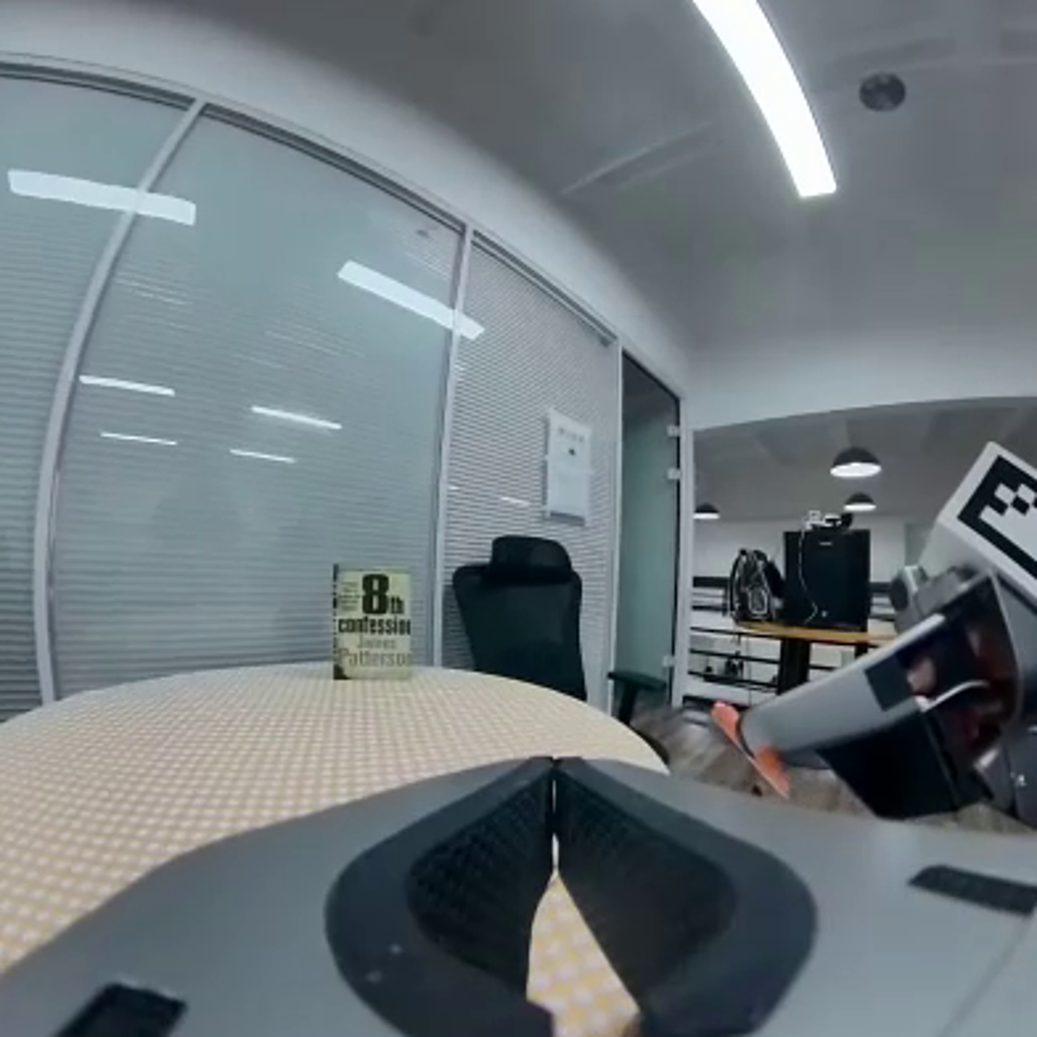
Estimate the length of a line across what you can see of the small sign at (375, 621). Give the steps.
Physical span ≈ 16.7 cm
Endpoints: (334, 621), (411, 621)
Span in pixels = 411 − 334 = 77 px
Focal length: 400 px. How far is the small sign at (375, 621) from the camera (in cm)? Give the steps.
Distance = focal length × physical span / span in pixels = 400 × 16.7 / 77 = 86.8 cm
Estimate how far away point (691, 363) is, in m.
2.89
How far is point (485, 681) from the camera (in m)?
0.86
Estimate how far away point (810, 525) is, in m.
1.78
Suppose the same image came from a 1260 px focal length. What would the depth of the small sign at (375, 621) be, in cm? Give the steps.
Distance = focal length × physical span / span in pixels = 1260 × 16.7 / 77 = 273.3 cm
